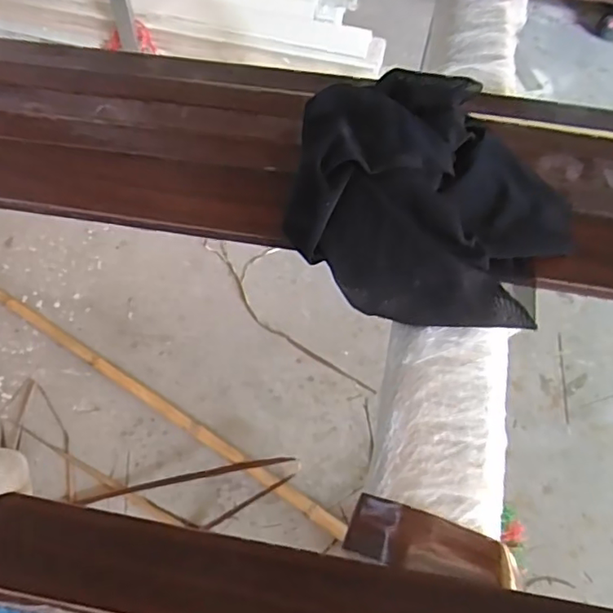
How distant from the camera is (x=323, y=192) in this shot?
285 millimetres

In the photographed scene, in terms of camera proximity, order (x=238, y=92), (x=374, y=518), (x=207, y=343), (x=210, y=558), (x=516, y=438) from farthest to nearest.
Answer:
(x=207, y=343)
(x=516, y=438)
(x=238, y=92)
(x=374, y=518)
(x=210, y=558)

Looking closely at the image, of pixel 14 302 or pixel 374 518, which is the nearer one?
pixel 374 518

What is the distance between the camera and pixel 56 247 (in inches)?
60.47

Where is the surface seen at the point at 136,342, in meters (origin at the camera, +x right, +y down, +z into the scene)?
(-0.394, 0.084, 1.334)

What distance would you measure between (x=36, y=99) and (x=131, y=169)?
3.82 inches

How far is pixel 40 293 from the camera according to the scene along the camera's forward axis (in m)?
1.381

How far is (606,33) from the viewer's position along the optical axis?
64.23 inches

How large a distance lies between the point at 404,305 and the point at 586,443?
3.530 feet

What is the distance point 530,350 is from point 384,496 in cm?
112.8

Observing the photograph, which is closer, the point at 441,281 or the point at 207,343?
the point at 441,281

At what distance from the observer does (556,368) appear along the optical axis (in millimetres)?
1267

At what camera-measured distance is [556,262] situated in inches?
12.23

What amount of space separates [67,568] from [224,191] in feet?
0.712

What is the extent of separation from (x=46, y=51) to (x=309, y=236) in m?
0.260

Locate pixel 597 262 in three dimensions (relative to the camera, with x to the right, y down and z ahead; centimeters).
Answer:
(15.8, -2.4, 31.3)

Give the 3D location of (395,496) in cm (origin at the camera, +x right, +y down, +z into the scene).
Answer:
(4.1, 8.8, 26.6)

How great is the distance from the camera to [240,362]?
4.316ft

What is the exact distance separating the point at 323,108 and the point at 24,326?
1224 mm

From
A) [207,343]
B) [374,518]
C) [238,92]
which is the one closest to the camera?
[374,518]

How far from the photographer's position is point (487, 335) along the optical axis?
0.302 metres

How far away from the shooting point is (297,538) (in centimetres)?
114.3
